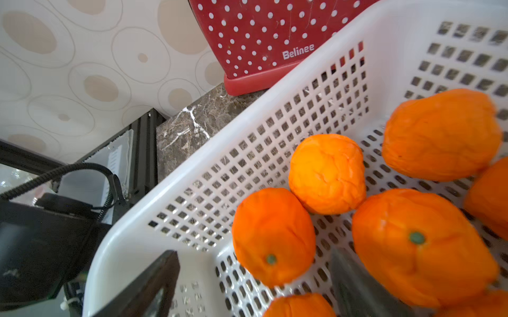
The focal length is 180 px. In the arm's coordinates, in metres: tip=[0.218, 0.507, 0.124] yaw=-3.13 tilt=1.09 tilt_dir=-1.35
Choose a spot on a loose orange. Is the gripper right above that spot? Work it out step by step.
Loose orange: at (272, 236)
Where the gripper would land: (272, 264)
Error right in the picture ≈ 0.002 m
Error up in the picture ≈ 0.015 m
Picture right, in the arm's axes = (cos(yaw), sin(yaw)) = (cos(-3.13), sin(-3.13)) = (-1.000, -0.012)
Picture up, in the arm's axes = (-sin(yaw), cos(yaw)) = (0.012, -1.000)
Move = error right × picture right + error up × picture up = 0.002 × (-1.000, -0.012) + 0.015 × (0.012, -1.000) = (-0.002, -0.015) m
Goal = tip + move = (0.218, 0.507) + (-0.002, -0.015) = (0.216, 0.492) m
Length of the move = √((-0.002)² + (-0.015)²) = 0.015 m
Lined up (within 0.02 m)? 0.015 < 0.02, so yes
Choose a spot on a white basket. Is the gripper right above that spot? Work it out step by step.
White basket: at (191, 164)
Where the gripper would land: (272, 264)
Error right in the picture ≈ -0.054 m
Error up in the picture ≈ 0.066 m
Picture right, in the arm's axes = (cos(yaw), sin(yaw)) = (cos(-3.13), sin(-3.13)) = (-1.000, -0.012)
Picture up, in the arm's axes = (-sin(yaw), cos(yaw)) = (0.012, -1.000)
Move = error right × picture right + error up × picture up = -0.054 × (-1.000, -0.012) + 0.066 × (0.012, -1.000) = (0.055, -0.065) m
Goal = tip + move = (0.218, 0.507) + (0.055, -0.065) = (0.273, 0.442) m
Length of the move = √(0.055² + (-0.065)²) = 0.085 m
Lined up (within 0.02 m)? 0.085 ≥ 0.02, so no
